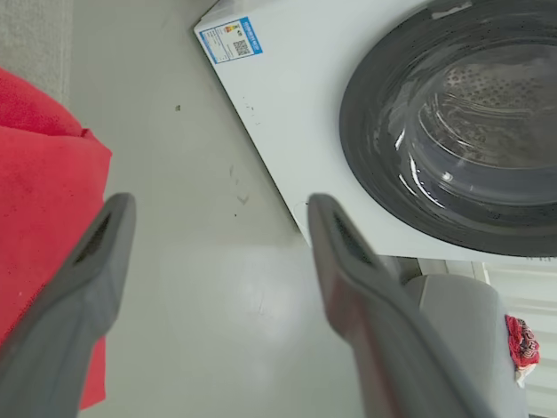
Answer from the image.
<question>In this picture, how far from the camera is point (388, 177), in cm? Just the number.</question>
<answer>80.3</answer>
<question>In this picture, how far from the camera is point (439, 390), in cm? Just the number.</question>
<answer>7.0</answer>
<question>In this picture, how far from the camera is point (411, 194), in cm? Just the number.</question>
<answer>81.8</answer>
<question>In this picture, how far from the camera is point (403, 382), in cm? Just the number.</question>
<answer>7.2</answer>
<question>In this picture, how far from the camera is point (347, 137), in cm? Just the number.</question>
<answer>76.5</answer>
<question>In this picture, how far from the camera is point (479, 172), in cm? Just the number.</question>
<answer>76.6</answer>
